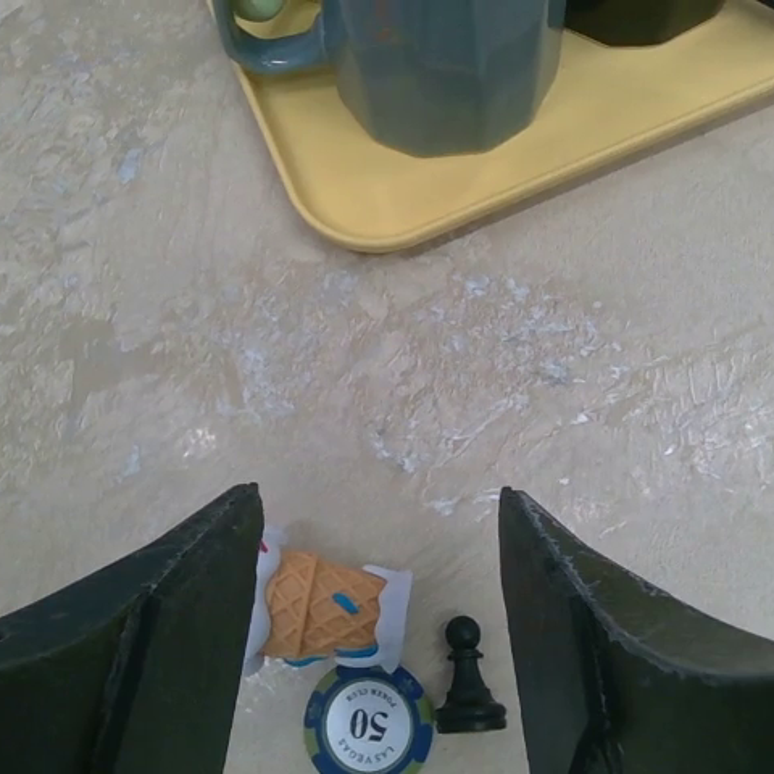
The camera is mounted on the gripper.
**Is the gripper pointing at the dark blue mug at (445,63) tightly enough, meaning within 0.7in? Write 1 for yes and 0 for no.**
0

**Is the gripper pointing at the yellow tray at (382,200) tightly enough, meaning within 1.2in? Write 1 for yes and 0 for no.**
1

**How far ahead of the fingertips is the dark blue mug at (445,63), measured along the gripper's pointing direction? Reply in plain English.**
The remaining forward travel before the fingers are even with the dark blue mug at (445,63) is 13.8cm.

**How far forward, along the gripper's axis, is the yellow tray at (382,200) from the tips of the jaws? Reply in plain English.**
Moving straight along its axis, the tool tip reaches the level of the yellow tray at (382,200) after 14.1cm.

